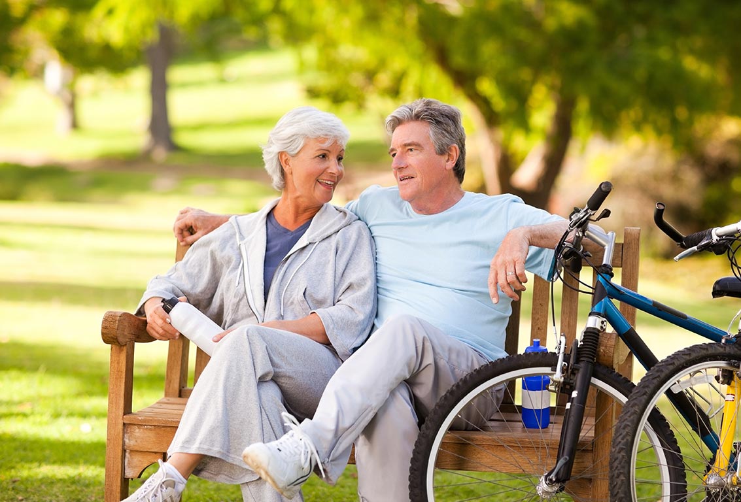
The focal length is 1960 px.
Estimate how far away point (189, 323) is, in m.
7.312
